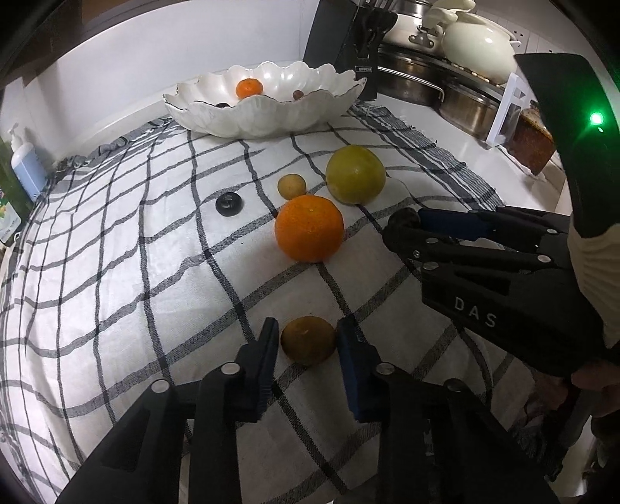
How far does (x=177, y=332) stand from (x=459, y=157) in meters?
0.391

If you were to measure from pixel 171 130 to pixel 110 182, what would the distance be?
0.435 ft

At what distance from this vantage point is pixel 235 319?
13.5cm

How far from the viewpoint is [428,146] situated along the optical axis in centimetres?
27.0

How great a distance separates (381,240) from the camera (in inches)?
6.76

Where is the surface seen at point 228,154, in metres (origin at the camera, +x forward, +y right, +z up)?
(0.239, -0.089, 0.123)

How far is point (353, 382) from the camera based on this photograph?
7.6cm

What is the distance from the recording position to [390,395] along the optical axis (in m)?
0.063

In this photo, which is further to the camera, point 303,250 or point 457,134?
point 457,134

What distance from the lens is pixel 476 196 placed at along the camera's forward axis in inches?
8.51

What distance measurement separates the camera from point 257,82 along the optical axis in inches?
12.28

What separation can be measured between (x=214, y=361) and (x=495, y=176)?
1.331 ft

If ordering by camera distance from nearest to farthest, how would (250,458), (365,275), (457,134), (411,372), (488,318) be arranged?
(488,318)
(250,458)
(411,372)
(365,275)
(457,134)

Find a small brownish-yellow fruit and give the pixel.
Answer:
(308, 340)

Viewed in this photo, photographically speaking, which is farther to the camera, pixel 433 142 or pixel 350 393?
pixel 433 142

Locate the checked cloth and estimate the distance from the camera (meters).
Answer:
(116, 271), 0.150 meters

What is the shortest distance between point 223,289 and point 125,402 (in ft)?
0.344

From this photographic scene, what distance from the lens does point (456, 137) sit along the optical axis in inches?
12.67

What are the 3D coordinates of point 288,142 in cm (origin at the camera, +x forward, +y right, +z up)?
(25.0, -2.2, 14.1)
